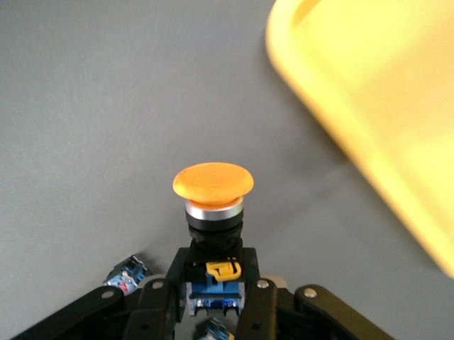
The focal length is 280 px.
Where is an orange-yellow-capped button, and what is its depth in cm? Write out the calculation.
Pixel: (213, 185)
Opposite edges: (173, 185), (252, 185)
Size in the image = 252 - 173 = 79 px
Real size: about 3.8 cm
Depth = focal length * real size / size in the image = 280 * 3.8 / 79 = 13.5 cm
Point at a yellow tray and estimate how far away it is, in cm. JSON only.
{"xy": [367, 64], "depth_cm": 22.1}
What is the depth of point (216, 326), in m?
0.353
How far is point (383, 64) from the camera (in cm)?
22.0
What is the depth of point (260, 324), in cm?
8.6
